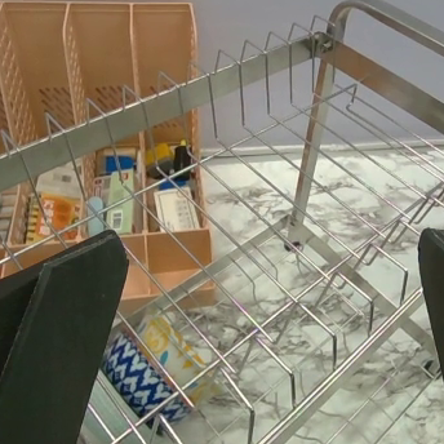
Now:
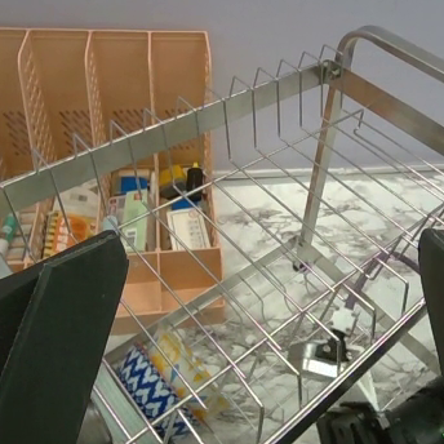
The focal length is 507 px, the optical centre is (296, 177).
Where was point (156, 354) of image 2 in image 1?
[144, 341]
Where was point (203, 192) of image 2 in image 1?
[191, 172]
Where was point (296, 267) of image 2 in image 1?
[287, 247]
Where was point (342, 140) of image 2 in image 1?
[334, 116]
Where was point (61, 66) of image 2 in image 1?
[38, 41]
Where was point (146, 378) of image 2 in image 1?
[134, 366]
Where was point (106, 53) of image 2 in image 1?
[86, 27]
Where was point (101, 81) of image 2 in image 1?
[81, 57]
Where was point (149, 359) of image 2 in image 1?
[136, 346]
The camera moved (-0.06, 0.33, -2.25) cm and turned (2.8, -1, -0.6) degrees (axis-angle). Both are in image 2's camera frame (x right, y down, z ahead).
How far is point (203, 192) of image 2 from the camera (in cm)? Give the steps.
Same point in image 1: (191, 172)
Lens distortion: small
Without the rotation = (191, 172) rotated by (-2.8, 1, 0.6) degrees = (200, 196)
Disparity in y = 196 - 192 = 4 px, too small to triangulate
Depth by eye ~ 81.2 cm
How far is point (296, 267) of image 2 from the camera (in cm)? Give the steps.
Same point in image 1: (287, 247)
Lens distortion: small
Without the rotation = (287, 247) rotated by (-2.8, 1, 0.6) degrees = (295, 272)
Disparity in y = 272 - 267 = 5 px, too small to triangulate
Depth by eye ~ 77.6 cm
